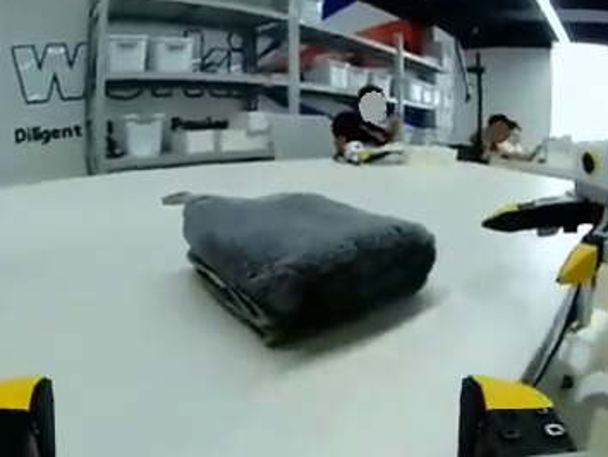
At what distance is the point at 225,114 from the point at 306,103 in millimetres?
911

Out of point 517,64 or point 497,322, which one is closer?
point 497,322

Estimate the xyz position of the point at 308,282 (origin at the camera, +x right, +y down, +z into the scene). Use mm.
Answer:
(3, 33, 224)

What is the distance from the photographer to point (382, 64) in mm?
4139

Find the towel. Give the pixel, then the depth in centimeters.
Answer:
[303, 255], 23.3 centimeters

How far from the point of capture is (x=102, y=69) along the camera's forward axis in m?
1.731

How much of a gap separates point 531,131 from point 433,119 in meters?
2.184

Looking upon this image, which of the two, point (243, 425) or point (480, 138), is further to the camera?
point (480, 138)

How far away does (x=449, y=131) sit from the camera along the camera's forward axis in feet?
15.558

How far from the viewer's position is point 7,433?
0.056 meters

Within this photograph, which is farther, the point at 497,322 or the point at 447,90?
the point at 447,90

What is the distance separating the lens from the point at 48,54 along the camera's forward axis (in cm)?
194.4

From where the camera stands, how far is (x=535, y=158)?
3.181 metres

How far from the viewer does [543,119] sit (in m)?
4.907

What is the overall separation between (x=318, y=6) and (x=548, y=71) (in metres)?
4.431

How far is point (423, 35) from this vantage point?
15.179 feet

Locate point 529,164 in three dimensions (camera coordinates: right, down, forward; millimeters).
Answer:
(2140, -579, 2911)

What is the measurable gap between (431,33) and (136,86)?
13.584ft
